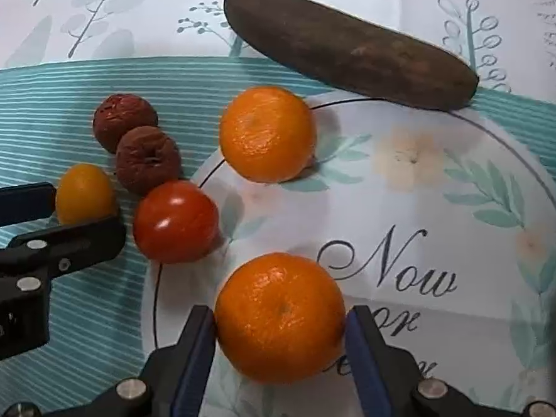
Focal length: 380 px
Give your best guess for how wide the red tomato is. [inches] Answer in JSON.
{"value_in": 1.4}
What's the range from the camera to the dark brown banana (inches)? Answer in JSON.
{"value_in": 5.8}
